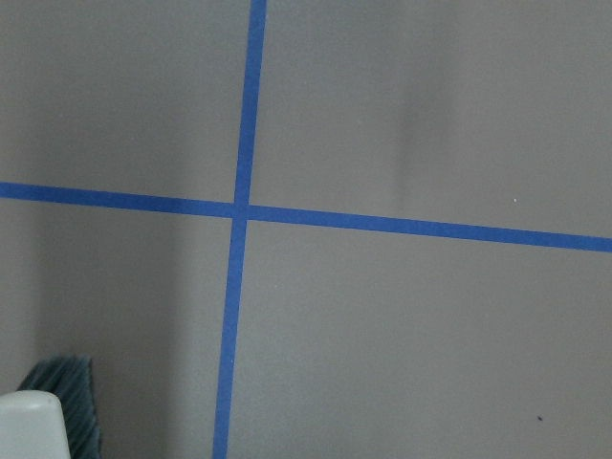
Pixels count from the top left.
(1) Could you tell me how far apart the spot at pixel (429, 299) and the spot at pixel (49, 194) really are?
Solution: 26.4 cm
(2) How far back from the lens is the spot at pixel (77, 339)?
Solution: 29.6 cm
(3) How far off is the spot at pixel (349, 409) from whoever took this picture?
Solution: 31.6 cm
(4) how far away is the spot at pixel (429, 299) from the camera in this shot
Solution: 31.2 cm
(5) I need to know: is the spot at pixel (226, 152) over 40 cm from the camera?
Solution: no
